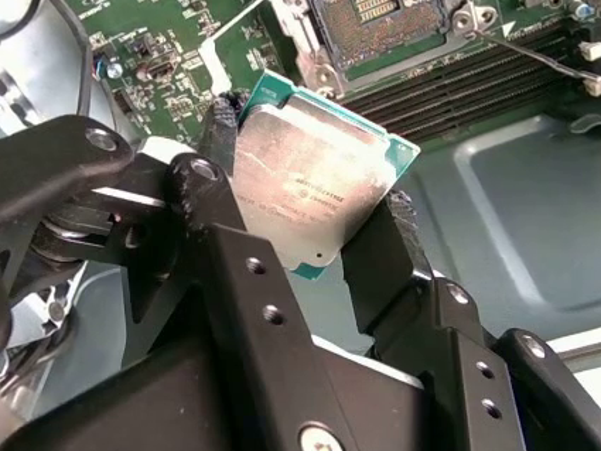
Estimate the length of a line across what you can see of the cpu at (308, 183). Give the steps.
Physical size: about 4.0 cm
Edges: (235, 143), (367, 216)
Size in the image = sqrt((367 - 235)^2 + (216 - 143)^2) = 151 px
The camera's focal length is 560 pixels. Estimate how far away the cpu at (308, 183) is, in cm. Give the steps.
Depth = focal length * physical size / size in the image = 560 * 4.0 / 151 = 14.8 cm
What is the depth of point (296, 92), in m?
0.14
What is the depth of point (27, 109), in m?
0.29
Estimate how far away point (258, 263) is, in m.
0.09
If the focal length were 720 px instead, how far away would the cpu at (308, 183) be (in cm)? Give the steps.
Depth = focal length * physical size / size in the image = 720 * 4.0 / 151 = 19.1 cm
